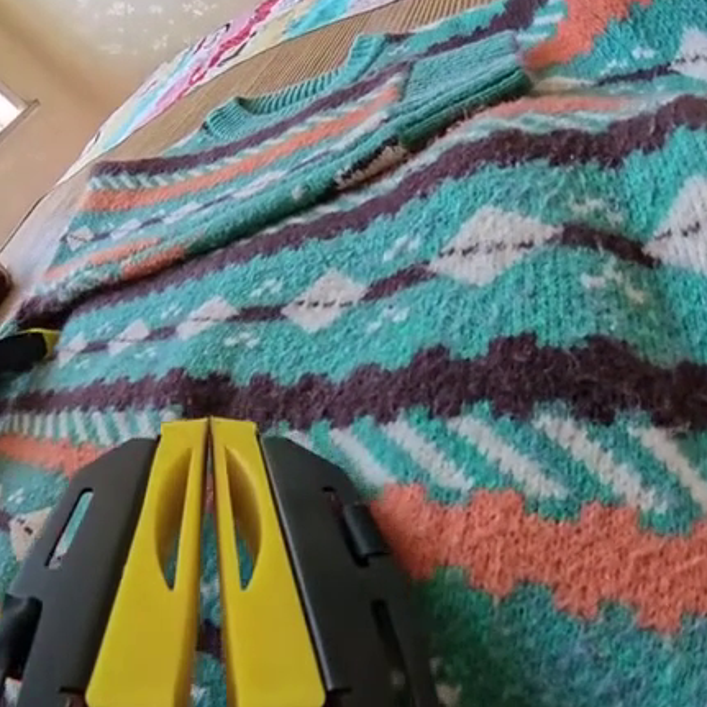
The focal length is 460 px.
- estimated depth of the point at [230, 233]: 30.2 cm.
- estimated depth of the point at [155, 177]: 48.7 cm.
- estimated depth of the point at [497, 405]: 13.3 cm.
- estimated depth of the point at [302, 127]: 39.7 cm.
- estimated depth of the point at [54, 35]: 160.6 cm.
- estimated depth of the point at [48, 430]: 26.4 cm.
